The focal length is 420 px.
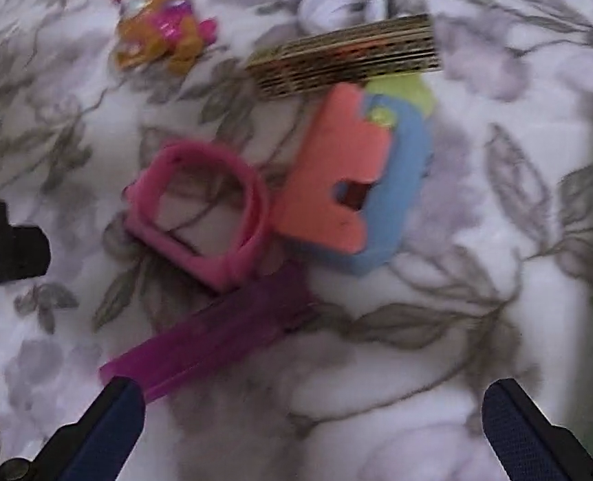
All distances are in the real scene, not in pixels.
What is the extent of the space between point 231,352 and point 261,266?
3.3 centimetres

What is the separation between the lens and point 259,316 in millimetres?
134

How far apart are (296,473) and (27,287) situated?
5.48 inches

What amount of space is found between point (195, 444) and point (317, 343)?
0.06m

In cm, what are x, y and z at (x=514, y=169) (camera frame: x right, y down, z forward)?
(8.7, -2.9, 15.3)

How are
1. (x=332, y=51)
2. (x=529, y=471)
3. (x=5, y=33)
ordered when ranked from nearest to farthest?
(x=529, y=471) < (x=332, y=51) < (x=5, y=33)

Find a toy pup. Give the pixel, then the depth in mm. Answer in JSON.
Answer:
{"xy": [158, 25], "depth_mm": 189}

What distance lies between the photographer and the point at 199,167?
0.566 feet

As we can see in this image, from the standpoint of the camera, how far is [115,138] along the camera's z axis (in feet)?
0.62

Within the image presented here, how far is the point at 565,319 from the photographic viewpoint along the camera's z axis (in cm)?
12.7

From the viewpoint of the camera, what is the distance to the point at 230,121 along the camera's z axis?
18.1 cm

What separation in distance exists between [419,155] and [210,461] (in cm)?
12.9

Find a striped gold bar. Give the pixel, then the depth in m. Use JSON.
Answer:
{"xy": [347, 56], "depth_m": 0.157}

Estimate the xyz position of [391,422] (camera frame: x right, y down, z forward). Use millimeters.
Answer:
(30, 58, 124)

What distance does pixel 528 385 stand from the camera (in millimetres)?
121

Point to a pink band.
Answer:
(199, 204)

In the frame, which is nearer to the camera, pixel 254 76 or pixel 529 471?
pixel 529 471

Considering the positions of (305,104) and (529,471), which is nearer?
(529,471)

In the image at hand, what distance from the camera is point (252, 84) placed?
0.19 m

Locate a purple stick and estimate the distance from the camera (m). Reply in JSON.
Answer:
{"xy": [210, 341], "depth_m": 0.133}

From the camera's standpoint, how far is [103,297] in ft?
0.51
